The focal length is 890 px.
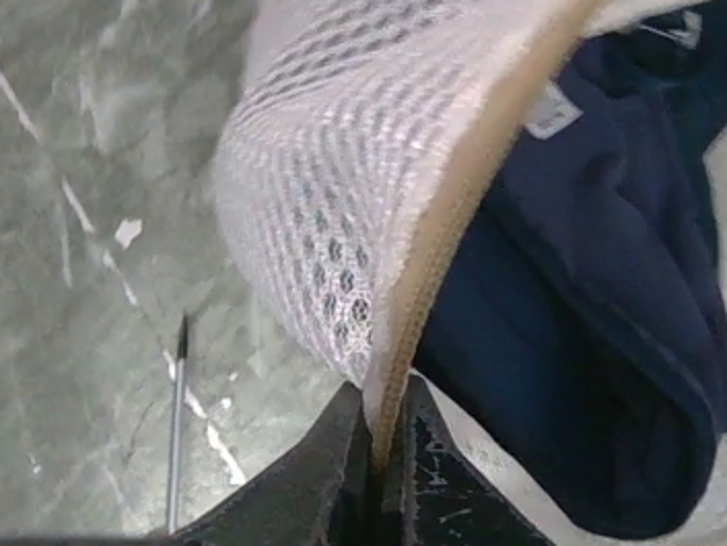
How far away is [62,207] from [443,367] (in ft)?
0.448

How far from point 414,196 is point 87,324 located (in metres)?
0.173

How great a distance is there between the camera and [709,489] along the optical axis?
0.194m

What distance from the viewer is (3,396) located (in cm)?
26.8

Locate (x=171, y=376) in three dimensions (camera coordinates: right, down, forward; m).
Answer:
(-0.058, 0.032, 0.278)

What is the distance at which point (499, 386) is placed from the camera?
0.188 metres

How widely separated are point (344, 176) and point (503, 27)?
3.3 centimetres

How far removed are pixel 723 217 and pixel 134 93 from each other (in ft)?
0.551

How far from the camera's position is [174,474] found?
0.280 meters

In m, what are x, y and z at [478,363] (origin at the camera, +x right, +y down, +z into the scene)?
(0.025, 0.019, 0.187)

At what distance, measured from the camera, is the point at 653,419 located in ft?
0.646

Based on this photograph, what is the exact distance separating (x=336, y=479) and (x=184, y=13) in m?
0.201

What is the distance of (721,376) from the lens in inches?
7.69

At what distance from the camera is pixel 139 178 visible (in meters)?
0.268

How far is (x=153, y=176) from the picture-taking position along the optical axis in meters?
0.268

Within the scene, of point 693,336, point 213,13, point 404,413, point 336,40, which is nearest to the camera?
point 404,413

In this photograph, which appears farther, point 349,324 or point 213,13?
point 213,13

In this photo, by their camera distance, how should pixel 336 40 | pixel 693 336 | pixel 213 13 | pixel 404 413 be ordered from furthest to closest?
pixel 213 13
pixel 693 336
pixel 336 40
pixel 404 413

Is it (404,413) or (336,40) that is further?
(336,40)

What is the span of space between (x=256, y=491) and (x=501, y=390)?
0.341ft

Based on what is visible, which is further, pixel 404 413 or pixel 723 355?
pixel 723 355

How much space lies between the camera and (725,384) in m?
0.195

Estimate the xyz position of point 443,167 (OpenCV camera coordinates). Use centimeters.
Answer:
(1.1, -1.5, 12.4)
